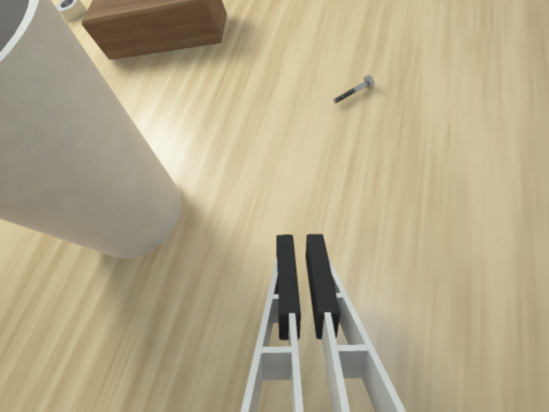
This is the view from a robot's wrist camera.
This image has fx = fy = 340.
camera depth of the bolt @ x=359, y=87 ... 7.3 inches
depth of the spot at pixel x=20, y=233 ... 7.8 inches
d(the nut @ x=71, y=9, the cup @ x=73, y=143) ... 10.0 inches
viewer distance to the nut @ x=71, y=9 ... 11.3 inches
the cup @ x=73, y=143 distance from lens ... 4.2 inches
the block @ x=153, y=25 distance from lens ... 8.9 inches
